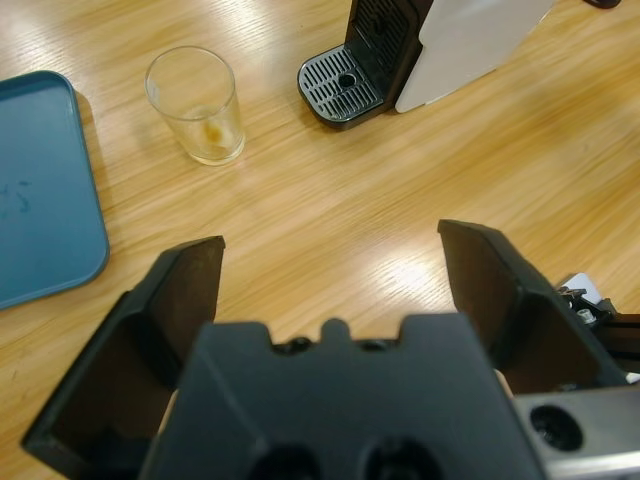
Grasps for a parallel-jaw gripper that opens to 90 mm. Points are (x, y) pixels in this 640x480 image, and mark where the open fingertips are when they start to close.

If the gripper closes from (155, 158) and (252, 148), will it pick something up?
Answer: No

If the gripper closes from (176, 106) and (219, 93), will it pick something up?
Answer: No

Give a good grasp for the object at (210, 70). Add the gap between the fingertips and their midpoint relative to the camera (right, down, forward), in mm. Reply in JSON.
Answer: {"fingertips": [[148, 115], [244, 85]], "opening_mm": 90, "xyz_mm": [-118, -146, 272]}

